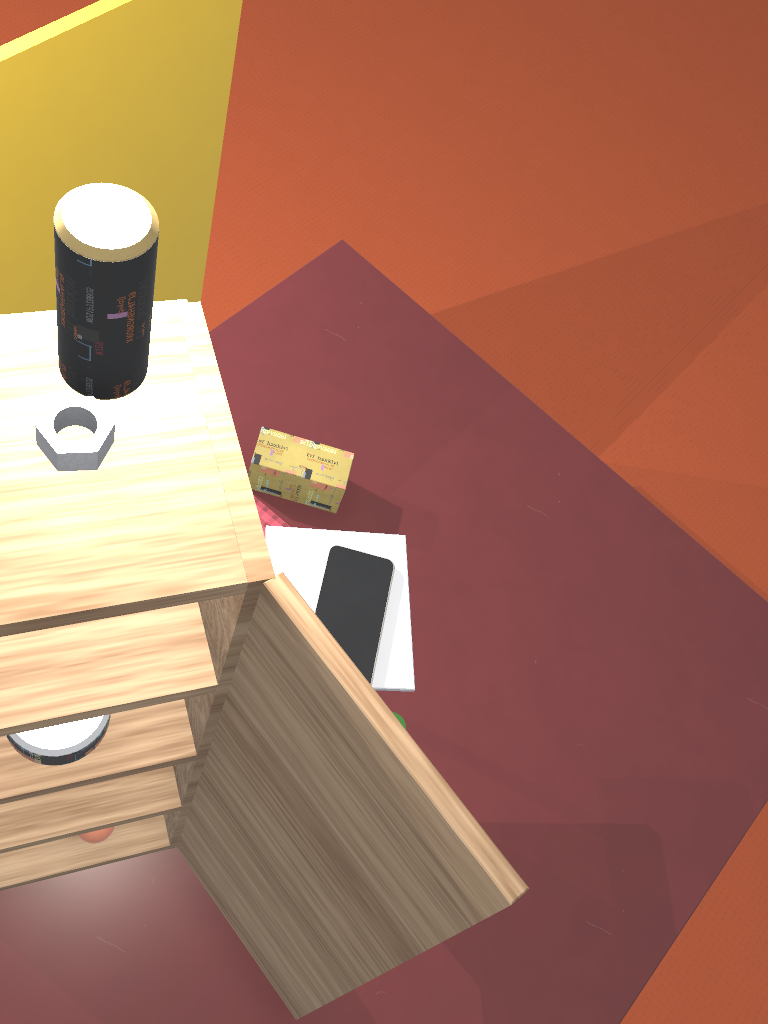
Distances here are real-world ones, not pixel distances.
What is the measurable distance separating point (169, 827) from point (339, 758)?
589mm

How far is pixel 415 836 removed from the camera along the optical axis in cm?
64.7

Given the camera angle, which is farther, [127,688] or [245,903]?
[245,903]

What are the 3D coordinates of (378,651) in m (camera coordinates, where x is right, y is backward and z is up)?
(-0.006, -1.172, -0.147)

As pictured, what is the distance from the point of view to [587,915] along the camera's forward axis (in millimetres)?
1313

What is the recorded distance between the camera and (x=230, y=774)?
2.973ft

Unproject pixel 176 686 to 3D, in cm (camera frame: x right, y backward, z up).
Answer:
(-14.5, -77.9, -12.2)

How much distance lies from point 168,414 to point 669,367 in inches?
92.20

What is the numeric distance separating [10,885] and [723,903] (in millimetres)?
1515

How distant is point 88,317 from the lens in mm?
604

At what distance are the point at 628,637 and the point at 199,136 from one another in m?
1.007

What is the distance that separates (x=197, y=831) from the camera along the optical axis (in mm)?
1113

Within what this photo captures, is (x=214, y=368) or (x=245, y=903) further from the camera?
(x=245, y=903)

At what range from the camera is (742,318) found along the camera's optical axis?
9.791ft

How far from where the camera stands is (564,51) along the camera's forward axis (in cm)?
335.9

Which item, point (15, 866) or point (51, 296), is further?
point (51, 296)

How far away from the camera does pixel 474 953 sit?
126.2 centimetres

